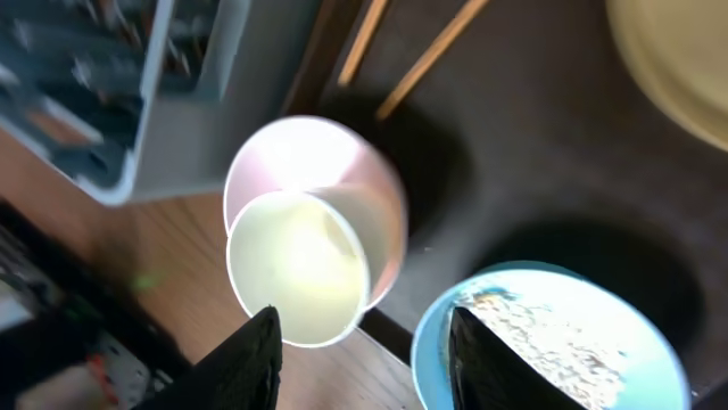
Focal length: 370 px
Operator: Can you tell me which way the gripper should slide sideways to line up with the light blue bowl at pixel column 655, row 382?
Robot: right
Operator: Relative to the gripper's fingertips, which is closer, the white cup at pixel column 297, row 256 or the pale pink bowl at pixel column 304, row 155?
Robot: white cup
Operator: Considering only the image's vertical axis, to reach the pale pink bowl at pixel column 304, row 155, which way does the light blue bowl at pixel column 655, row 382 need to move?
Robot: up
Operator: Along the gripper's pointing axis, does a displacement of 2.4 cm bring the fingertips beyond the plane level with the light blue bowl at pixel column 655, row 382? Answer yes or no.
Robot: no
